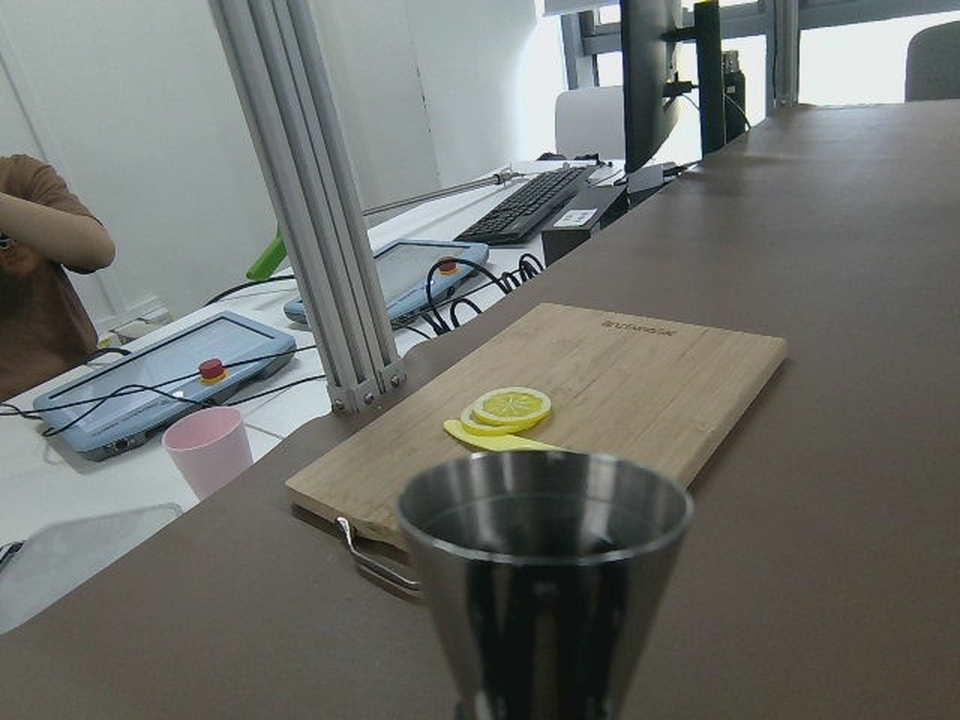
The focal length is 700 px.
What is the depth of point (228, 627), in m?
0.403
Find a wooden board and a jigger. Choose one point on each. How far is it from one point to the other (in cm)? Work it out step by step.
Wooden board: pixel (645, 390), depth ≈ 52.4 cm
Jigger: pixel (594, 543), depth ≈ 12.9 cm
Difference in the image plane ≈ 10.4 cm
Depth difference = 52.4 − 12.9 = 39.5 cm
Straight-line distance = √(difference in the image plane² + depth difference²) = √(10.4² + 39.5²) = 40.8 cm
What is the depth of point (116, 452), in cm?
81.7
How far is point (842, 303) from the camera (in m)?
0.631
